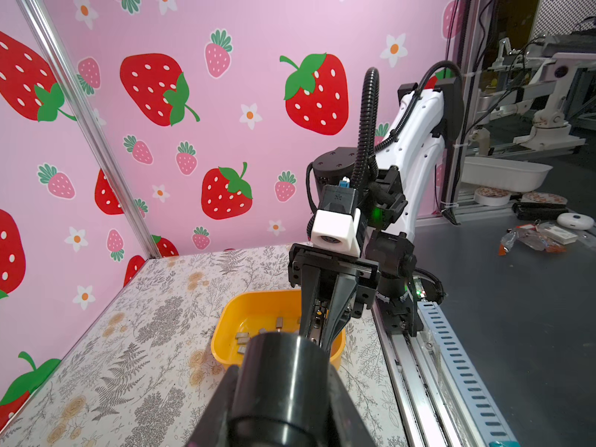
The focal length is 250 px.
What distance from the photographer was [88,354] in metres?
0.541

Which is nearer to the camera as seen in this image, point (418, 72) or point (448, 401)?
point (448, 401)

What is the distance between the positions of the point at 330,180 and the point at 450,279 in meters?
0.461

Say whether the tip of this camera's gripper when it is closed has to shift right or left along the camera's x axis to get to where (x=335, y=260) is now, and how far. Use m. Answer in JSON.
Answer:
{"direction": "right", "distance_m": 0.046}

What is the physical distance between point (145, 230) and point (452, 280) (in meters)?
0.957

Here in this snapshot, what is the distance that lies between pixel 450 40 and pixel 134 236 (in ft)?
3.471

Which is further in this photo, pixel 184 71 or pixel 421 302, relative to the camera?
pixel 184 71

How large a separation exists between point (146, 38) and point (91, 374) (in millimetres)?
749

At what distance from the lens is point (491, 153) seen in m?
1.154

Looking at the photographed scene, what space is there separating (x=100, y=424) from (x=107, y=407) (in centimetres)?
2.8

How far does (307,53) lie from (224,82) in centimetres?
22.2

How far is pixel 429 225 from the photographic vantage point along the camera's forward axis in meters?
0.783

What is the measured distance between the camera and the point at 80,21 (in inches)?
23.92

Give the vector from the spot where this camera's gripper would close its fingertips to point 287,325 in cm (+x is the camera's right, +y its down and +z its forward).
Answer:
(-1.7, 15.5, 44.4)

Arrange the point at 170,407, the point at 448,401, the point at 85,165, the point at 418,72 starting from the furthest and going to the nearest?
the point at 85,165, the point at 418,72, the point at 170,407, the point at 448,401

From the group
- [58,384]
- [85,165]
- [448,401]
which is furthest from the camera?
[85,165]

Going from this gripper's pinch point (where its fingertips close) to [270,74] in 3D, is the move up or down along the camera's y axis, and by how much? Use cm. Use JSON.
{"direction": "up", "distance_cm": 41.0}

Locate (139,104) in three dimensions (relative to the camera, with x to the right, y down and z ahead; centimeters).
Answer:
(-45.1, -31.4, 69.1)

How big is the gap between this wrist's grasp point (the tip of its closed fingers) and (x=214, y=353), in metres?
0.398

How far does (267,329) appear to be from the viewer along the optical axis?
0.535 m

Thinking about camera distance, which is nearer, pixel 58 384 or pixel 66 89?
pixel 58 384

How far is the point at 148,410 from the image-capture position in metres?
0.421

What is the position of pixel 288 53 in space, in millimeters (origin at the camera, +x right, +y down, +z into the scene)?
(-26, -391, 633)

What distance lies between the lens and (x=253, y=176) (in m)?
0.779

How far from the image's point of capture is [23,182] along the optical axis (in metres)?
0.538

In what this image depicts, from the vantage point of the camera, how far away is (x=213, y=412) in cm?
6.6

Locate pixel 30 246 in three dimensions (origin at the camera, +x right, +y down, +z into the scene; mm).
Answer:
(-617, 48, 533)
